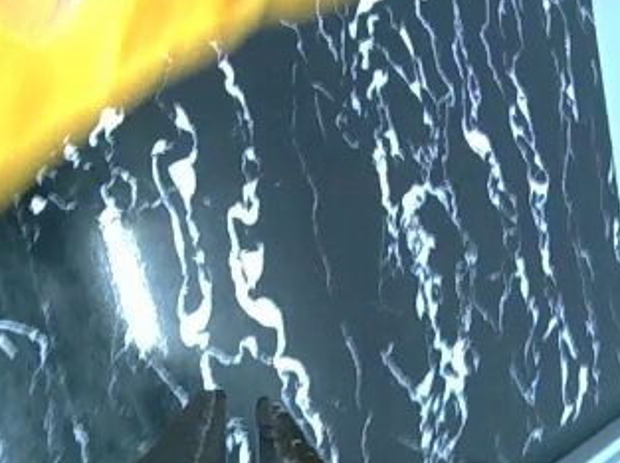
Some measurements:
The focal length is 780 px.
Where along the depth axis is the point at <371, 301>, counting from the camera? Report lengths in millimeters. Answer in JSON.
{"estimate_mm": 481}
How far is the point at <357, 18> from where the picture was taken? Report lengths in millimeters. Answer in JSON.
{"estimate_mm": 485}
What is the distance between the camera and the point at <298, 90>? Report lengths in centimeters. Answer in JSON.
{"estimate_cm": 45}
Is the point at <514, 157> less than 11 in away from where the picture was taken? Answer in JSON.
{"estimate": false}
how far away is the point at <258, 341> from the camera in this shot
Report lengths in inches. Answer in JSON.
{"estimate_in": 17}
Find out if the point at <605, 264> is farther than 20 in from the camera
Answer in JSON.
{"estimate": true}
